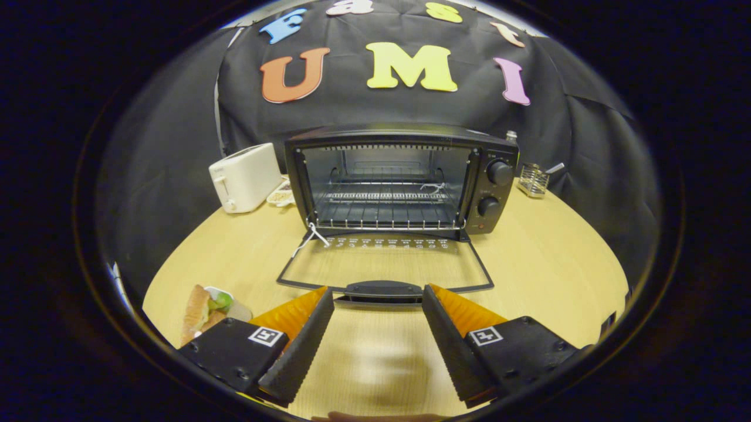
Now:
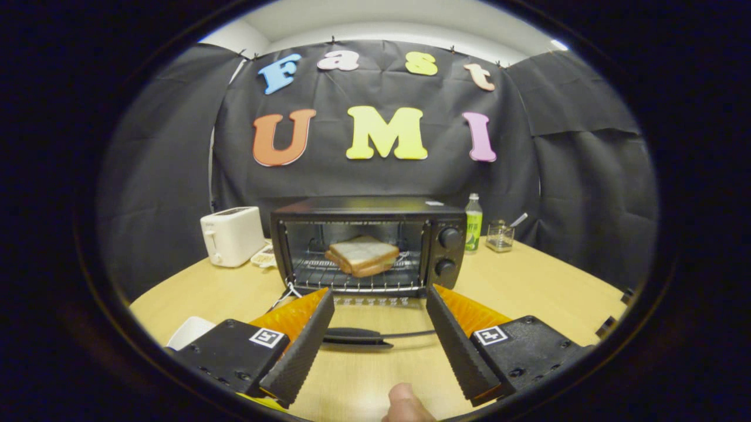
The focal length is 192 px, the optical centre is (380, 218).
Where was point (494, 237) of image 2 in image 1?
[527, 180]
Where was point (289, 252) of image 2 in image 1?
[309, 185]
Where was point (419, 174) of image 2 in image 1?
[449, 105]
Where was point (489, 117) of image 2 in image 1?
[521, 66]
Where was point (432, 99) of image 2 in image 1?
[459, 42]
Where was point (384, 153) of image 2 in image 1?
[409, 83]
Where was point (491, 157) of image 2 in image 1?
[526, 101]
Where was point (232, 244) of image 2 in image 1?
[245, 187]
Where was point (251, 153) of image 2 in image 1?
[261, 94]
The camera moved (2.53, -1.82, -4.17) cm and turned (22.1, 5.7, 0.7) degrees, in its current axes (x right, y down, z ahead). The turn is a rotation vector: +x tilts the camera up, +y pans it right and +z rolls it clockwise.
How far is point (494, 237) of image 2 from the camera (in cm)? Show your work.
In image 1: (527, 180)
Lens distortion: too large to triangulate
Estimated depth ≈ 57.1 cm
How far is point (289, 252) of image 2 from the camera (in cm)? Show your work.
In image 1: (309, 185)
Lens distortion: too large to triangulate
Estimated depth ≈ 30.9 cm
